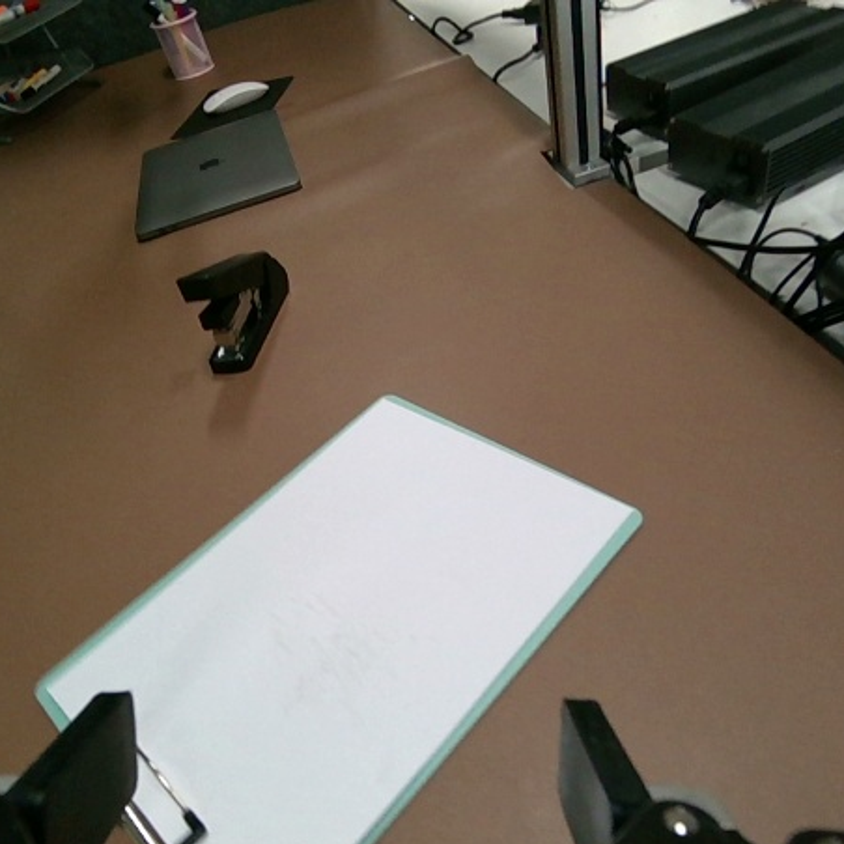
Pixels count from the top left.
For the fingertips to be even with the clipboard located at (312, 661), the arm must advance 227 millimetres.
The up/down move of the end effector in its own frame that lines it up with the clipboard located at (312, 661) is 83 millimetres down.
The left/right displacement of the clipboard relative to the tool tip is 36 millimetres to the left.
